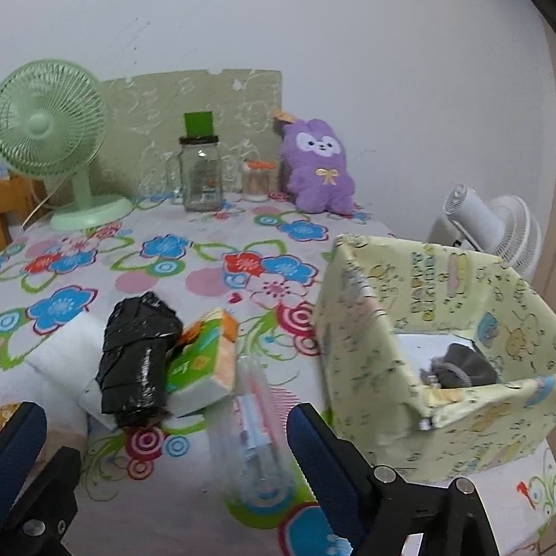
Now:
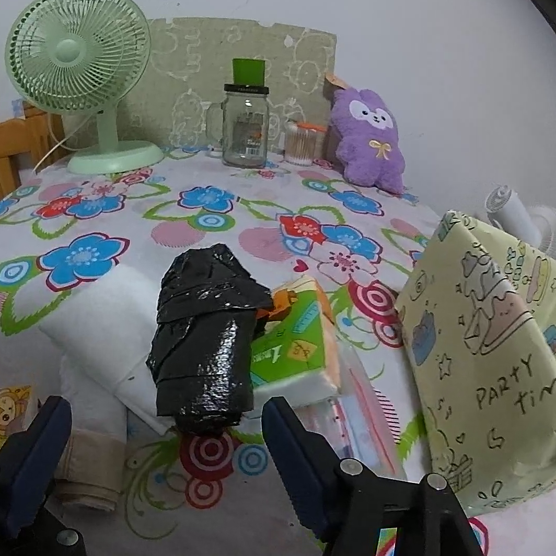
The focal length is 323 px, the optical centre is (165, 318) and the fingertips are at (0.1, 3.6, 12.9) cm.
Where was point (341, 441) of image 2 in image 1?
[239, 428]
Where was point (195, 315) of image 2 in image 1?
[124, 344]
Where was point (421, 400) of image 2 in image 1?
[329, 396]
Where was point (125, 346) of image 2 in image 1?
[82, 369]
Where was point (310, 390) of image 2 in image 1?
[209, 390]
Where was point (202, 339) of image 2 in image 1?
[128, 360]
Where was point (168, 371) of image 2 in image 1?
[106, 383]
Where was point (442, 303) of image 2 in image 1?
[333, 314]
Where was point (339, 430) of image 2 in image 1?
[238, 420]
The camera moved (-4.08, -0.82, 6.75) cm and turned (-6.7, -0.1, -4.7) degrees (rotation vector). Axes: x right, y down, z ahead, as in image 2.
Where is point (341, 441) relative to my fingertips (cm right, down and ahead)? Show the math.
Match in image 1: (239, 428)
Lens distortion: too large to triangulate
Estimated depth ≈ 12.5 cm
Right of the camera ≈ 8.1 cm
Down from the camera ≈ 5.7 cm
Offset = (right, down, depth) − fingertips = (8.1, 5.7, 12.5) − (0.1, 3.6, 12.9) = (8.0, 2.1, -0.4) cm
Between the fingers? no
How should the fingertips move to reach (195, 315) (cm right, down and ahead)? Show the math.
Match in image 1: (124, 344)
Lens distortion: small
Corrected for the turn = (124, 344) rotated by (6.7, 0.1, 4.7) degrees = (124, 303)
Disparity in x = 124 − 195 = -71 px
Pixels from centre = 124 − 165 = -41 px
Depth = (focal length × move right − pixels from centre × move ahead) / disparity = (323 × (-4.08) − (-41) × 6.75) / (-71) = (-1317.84 − (-276.75)) / (-71) = -1041.09 / (-71) = 14.7 cm
Right of the camera = (x − centre x) × depth / focal length = (195 − 165) × 14.7 / 323 = 1.4 cm
Down from the camera = (y − centre y) × depth / focal length = (315 − 318) × 14.7 / 323 = -0.1 cm
Offset = (right, down, depth) − fingertips = (1.4, -0.1, 14.7) − (0.1, 3.6, 12.9) = (1.3, -3.7, 1.8) cm
Between the fingers? no
